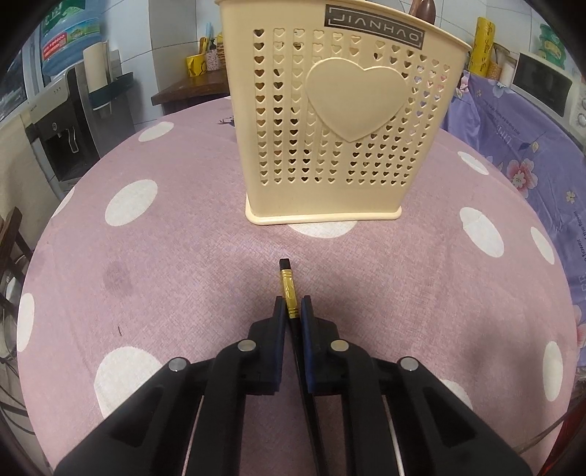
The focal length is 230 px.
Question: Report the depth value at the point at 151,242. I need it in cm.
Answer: The camera is 15.6 cm from the point at 151,242.

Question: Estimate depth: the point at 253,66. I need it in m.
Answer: 0.079 m from the camera.

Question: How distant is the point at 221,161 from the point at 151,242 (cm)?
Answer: About 11.9 cm, straight-line.

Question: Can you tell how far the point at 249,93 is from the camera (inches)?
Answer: Roughly 3.6 in.

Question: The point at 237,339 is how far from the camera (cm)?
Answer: Estimated at 11.7 cm.

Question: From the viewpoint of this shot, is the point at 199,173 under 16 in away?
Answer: yes

